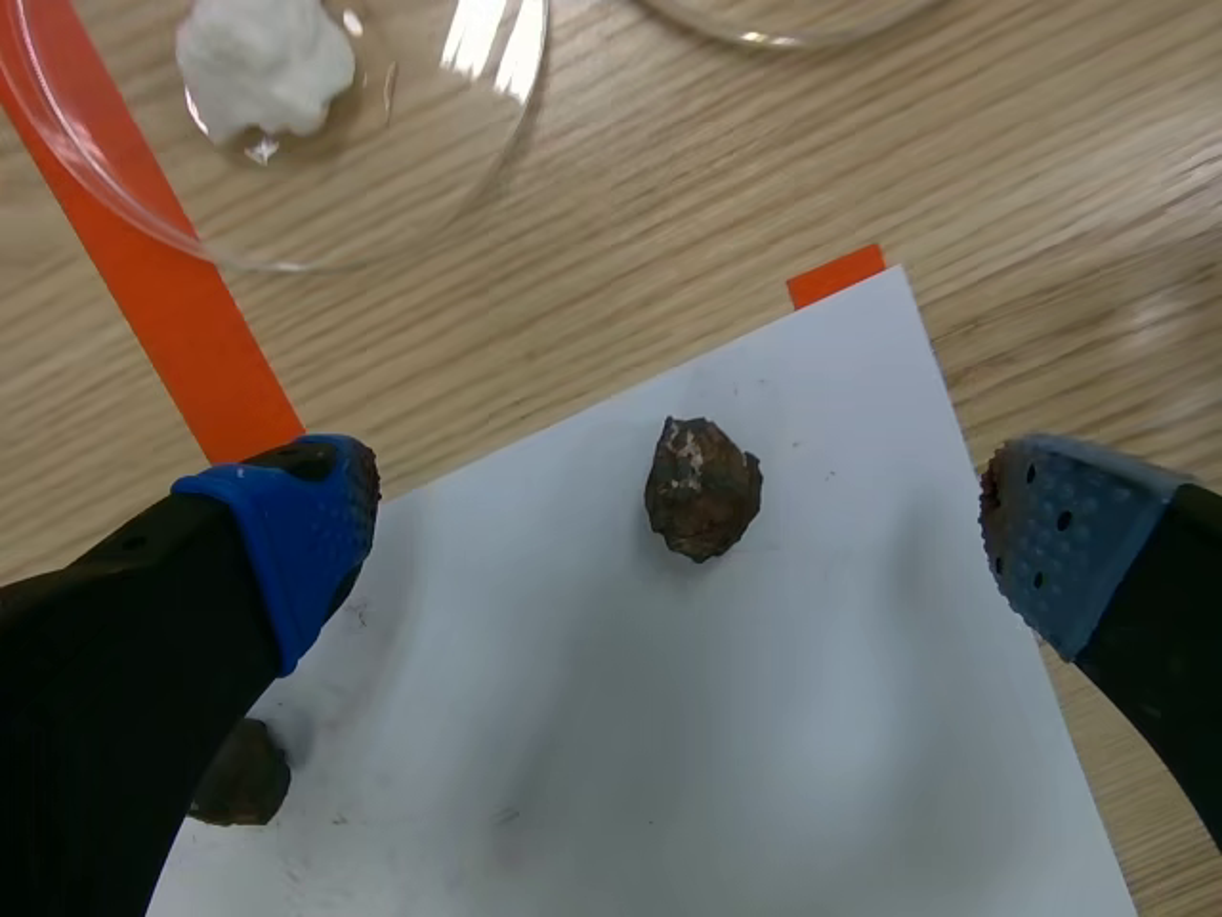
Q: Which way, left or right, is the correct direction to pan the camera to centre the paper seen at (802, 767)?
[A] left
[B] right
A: [B] right
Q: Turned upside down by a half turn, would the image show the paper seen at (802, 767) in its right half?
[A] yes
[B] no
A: [B] no
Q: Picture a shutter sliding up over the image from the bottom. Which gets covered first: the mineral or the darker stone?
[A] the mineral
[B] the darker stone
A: [B] the darker stone
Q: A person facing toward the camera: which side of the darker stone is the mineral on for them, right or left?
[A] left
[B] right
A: [A] left
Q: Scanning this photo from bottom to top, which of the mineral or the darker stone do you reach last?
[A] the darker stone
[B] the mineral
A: [B] the mineral
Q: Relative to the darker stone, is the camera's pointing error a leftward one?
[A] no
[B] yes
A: [A] no
